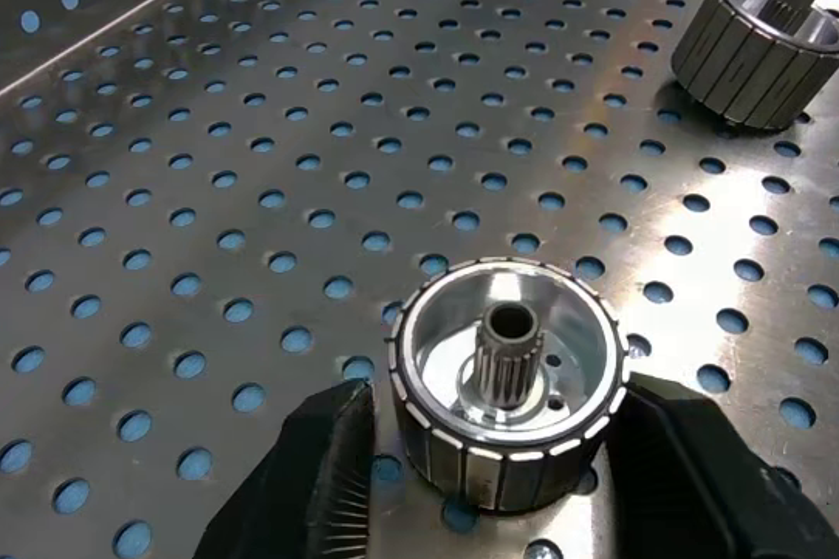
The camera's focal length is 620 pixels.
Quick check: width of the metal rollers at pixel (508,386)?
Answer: 0.036 meters
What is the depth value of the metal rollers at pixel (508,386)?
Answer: 0.088 meters
